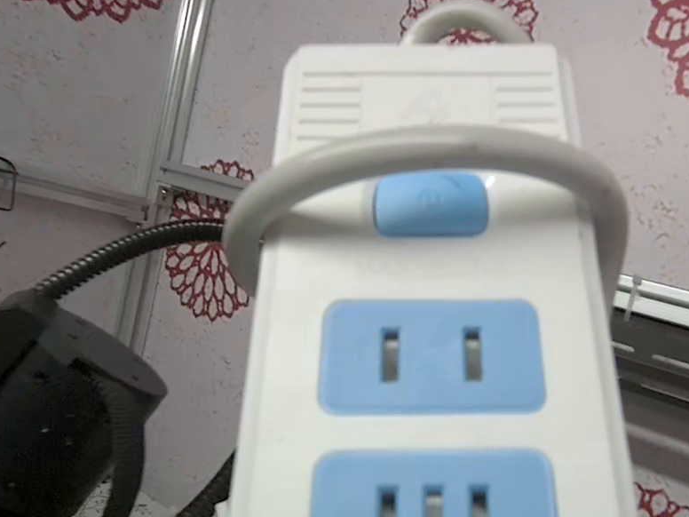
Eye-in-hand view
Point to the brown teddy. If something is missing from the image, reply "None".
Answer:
None
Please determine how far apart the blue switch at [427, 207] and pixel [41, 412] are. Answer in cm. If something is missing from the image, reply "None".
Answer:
18.2
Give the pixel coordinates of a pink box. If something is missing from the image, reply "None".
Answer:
None
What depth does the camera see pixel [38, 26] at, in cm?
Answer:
81.1
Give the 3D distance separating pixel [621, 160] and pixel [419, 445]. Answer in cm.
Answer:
55.6
